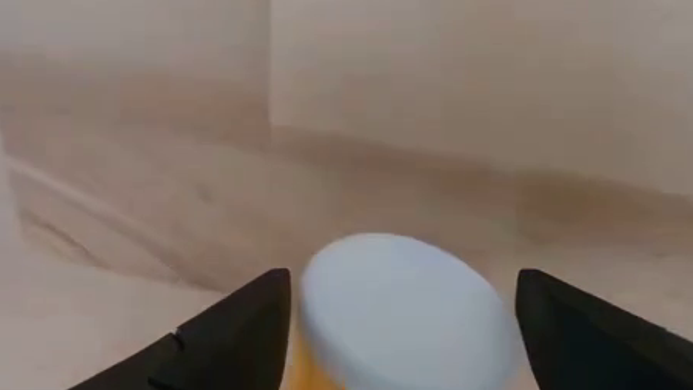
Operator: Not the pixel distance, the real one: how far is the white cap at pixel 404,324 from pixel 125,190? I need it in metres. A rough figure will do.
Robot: 0.09 metres
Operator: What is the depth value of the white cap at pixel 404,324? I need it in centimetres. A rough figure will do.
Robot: 10 centimetres
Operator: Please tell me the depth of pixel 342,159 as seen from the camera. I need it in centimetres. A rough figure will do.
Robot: 12 centimetres
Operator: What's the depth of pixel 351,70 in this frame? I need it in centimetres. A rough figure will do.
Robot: 11 centimetres
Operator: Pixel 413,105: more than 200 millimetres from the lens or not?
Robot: no
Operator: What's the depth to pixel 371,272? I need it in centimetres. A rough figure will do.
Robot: 11 centimetres
